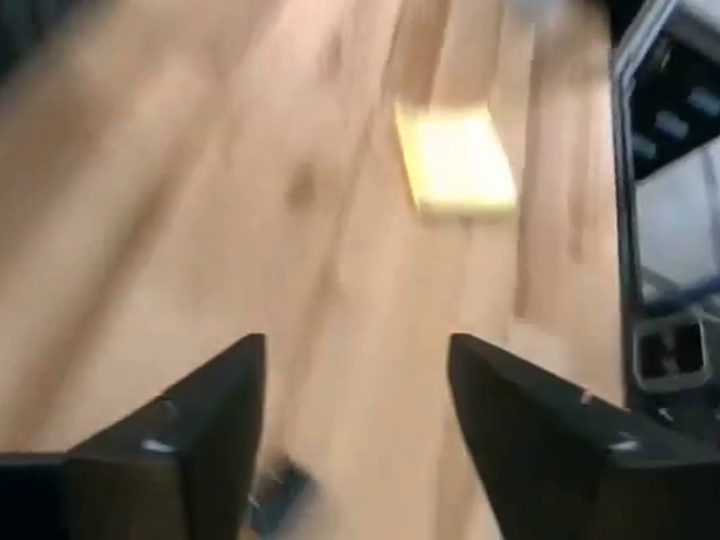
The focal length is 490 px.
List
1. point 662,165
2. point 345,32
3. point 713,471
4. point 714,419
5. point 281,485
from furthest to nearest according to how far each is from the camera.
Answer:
point 662,165, point 345,32, point 714,419, point 281,485, point 713,471

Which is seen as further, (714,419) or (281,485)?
(714,419)

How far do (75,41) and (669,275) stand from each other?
80.30 inches

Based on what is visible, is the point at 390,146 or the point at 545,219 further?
the point at 545,219

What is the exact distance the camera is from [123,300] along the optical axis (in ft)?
0.75

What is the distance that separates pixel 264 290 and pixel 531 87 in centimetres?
32.0

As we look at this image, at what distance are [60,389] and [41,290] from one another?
0.156ft

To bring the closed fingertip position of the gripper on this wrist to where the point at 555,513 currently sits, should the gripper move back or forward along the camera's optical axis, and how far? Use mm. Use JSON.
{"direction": "back", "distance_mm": 38}

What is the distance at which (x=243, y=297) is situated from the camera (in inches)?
10.01

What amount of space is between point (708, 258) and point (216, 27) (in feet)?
7.27

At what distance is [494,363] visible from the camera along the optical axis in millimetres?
91

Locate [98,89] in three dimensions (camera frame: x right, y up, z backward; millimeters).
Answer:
(-149, 103, -264)

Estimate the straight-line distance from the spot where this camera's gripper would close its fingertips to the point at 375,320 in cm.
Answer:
17.3

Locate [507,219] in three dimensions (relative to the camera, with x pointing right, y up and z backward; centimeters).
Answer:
(10.6, 3.6, -36.1)

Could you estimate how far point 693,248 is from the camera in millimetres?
1973

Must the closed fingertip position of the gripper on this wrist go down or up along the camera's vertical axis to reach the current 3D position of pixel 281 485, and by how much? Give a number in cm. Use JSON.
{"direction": "down", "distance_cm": 8.2}

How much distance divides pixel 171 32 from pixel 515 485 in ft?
1.06

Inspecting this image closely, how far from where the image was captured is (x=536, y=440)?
3.00 inches

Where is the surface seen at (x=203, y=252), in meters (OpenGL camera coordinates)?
(-0.084, 0.009, -0.254)

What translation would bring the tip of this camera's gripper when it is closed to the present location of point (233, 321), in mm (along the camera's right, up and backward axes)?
(-67, -7, -137)

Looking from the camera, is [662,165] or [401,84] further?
[662,165]

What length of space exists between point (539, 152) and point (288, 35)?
218 mm

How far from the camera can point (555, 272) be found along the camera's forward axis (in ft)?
1.18

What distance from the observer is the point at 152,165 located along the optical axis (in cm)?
26.1

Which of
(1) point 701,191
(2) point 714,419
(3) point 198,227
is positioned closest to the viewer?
(3) point 198,227

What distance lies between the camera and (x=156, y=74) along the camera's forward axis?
284mm

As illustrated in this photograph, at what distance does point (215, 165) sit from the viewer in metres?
0.28
